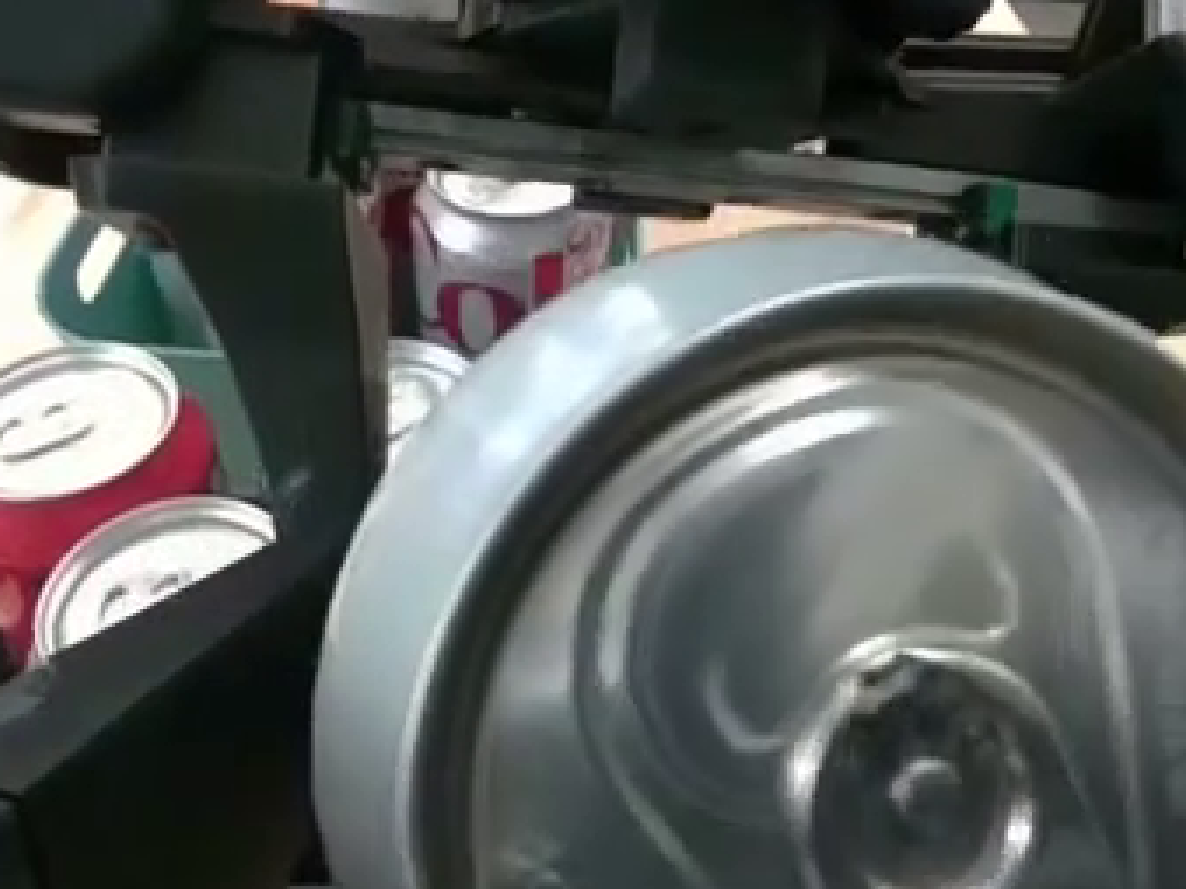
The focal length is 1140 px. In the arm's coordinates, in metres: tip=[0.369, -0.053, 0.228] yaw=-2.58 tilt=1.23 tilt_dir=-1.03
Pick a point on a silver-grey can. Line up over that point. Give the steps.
Silver-grey can: pixel (173, 540)
Where the gripper would land: below the image
Error right in the image ~ -0.105 m
Error up in the image ~ 0.094 m
Image right, in the arm's axes = (cos(yaw), sin(yaw)) = (cos(-2.58), sin(-2.58)) = (-0.846, -0.533)
Image up, in the arm's axes = (-sin(yaw), cos(yaw)) = (0.533, -0.846)
Move = error right * image right + error up * image up = -0.105 * (-0.846, -0.533) + 0.094 * (0.533, -0.846) = (0.139, -0.024) m
Target = tip + move = (0.369, -0.053) + (0.139, -0.024) = (0.508, -0.077) m
Length of the move = sqrt(0.139**2 + (-0.024)**2) = 0.141 m
Lined up already (within 0.02 m)? 0.141 >= 0.02, so no
